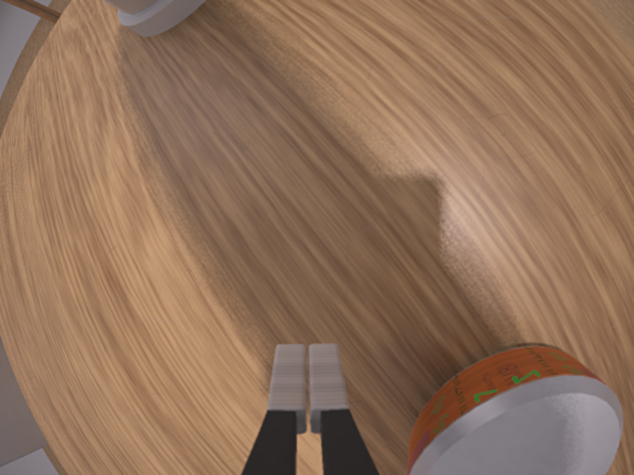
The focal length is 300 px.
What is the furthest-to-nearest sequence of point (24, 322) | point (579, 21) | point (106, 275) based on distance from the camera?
point (24, 322)
point (106, 275)
point (579, 21)

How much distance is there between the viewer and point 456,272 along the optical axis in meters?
0.100

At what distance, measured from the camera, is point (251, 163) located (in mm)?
123

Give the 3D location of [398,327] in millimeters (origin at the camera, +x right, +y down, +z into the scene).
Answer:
(30, 33, 106)

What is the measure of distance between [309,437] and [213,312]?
0.074 m

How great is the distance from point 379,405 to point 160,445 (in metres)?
0.155

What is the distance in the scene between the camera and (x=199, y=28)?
13.4 centimetres

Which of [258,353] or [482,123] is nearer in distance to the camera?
[482,123]

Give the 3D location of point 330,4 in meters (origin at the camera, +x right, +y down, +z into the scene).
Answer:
(0.006, -0.109, 0.111)

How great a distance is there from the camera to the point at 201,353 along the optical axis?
0.134 m

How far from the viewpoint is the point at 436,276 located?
102 mm

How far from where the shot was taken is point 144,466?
16.0cm

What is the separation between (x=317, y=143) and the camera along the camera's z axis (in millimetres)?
114

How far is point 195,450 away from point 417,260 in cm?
16.7

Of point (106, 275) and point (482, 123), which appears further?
point (106, 275)

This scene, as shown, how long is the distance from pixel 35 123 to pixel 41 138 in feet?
0.138

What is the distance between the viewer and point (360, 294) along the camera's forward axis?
0.110 metres
